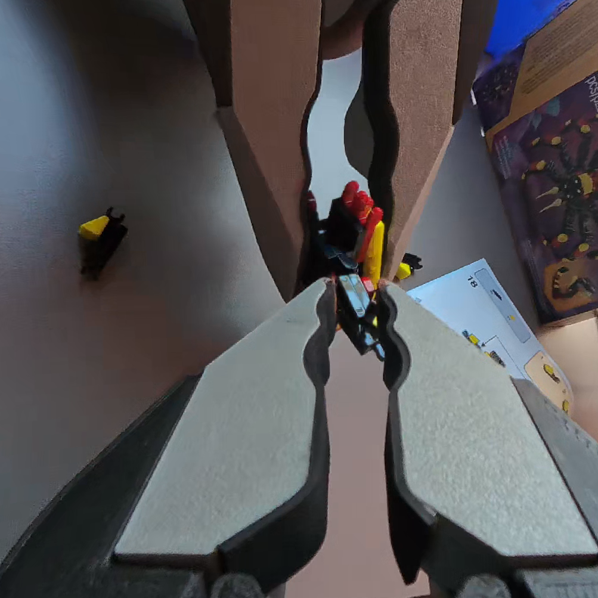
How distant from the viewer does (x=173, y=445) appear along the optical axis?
0.082 metres

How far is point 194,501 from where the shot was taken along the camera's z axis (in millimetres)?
71

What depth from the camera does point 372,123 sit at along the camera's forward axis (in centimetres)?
16.3

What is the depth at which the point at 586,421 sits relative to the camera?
0.323 meters

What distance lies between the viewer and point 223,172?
22.4 centimetres

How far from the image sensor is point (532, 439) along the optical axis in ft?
0.249

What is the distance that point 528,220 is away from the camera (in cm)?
33.4

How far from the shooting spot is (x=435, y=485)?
69 millimetres

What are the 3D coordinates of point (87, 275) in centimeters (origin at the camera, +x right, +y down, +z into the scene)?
(-7.1, -0.7, 17.8)

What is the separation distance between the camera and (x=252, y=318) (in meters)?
0.207
